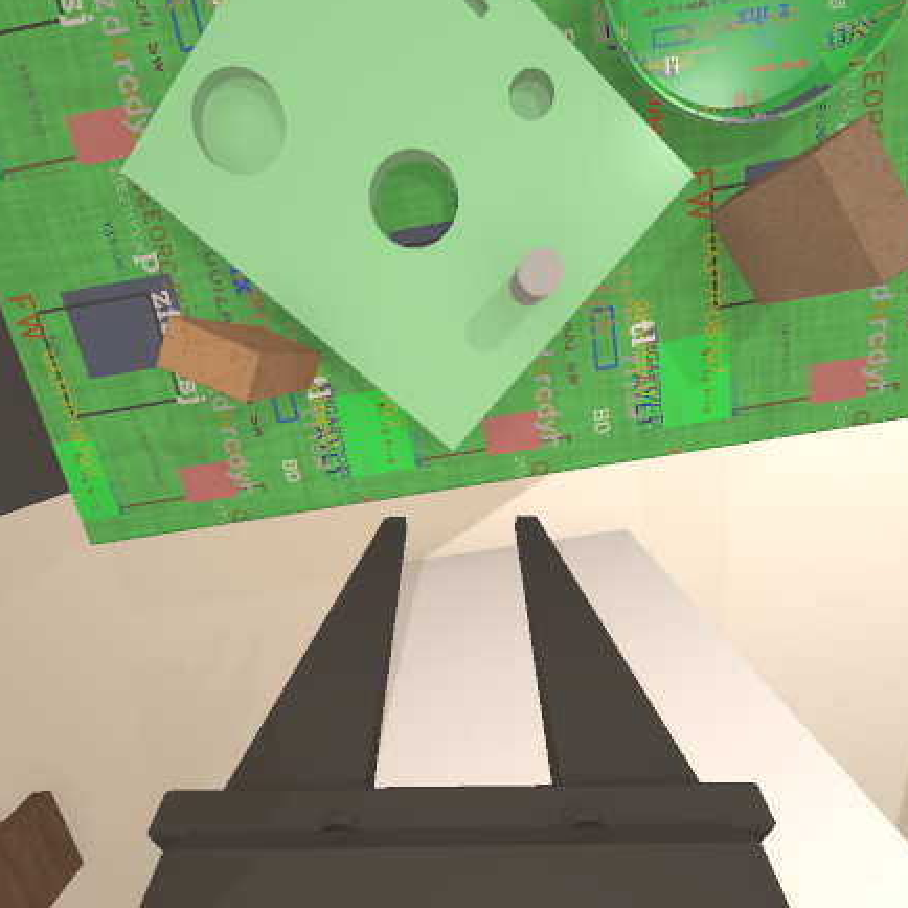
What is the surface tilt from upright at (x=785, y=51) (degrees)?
Around 90°
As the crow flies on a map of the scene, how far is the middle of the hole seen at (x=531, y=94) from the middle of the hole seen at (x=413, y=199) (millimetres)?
Around 71 mm
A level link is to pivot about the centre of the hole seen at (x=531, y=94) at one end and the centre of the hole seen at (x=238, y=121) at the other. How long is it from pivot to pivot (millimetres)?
Around 137 mm
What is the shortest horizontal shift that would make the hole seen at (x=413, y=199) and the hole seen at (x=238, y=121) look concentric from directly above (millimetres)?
Around 88 mm
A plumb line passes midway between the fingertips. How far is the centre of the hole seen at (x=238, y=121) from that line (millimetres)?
Around 186 mm
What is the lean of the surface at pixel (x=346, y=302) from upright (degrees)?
Around 90°
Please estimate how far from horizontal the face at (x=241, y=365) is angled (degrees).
Around 1°
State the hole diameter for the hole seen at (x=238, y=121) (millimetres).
Around 45 mm
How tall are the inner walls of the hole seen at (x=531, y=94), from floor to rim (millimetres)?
Around 10 mm
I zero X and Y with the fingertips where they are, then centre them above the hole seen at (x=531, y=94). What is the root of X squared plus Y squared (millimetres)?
Around 166 mm
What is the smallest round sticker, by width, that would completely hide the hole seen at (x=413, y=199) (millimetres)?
Around 44 mm
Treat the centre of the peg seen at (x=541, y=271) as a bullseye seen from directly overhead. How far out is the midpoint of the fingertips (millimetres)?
Around 86 mm
